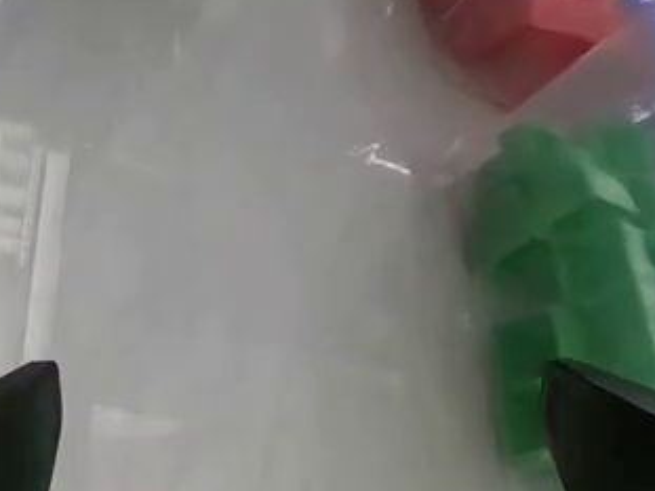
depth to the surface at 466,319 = 341 mm
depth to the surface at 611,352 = 294 mm
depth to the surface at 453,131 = 410 mm
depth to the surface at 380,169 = 345 mm
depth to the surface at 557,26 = 392 mm
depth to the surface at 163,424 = 207 mm
